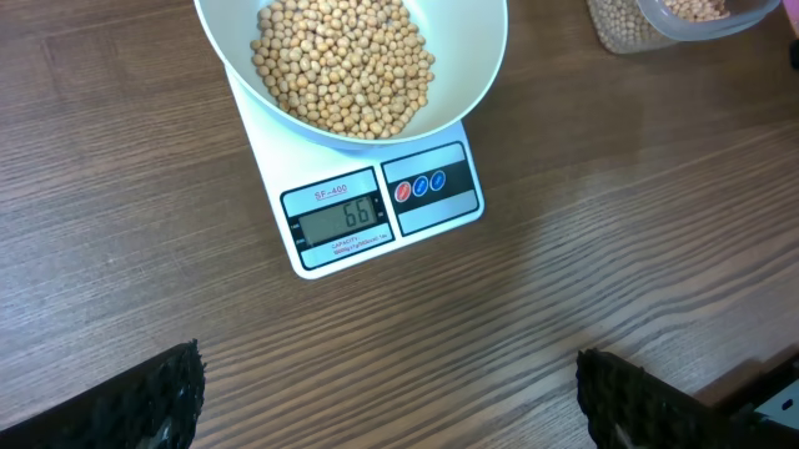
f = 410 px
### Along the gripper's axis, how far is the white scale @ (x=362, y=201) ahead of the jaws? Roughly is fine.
About 194 mm, forward only.

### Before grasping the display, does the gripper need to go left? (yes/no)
Yes

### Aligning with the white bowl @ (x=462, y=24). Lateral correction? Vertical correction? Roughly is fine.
41 mm right and 74 mm up should do it.

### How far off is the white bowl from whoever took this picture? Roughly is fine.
The white bowl sits about 268 mm away.

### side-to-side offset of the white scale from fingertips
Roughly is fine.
That's 27 mm left.

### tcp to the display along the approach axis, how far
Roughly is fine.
Roughly 184 mm.

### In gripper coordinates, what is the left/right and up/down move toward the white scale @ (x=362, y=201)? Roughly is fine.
In the end effector's frame, pointing the fingers straight at the white scale @ (x=362, y=201) calls for a shift of 27 mm left and 39 mm down.

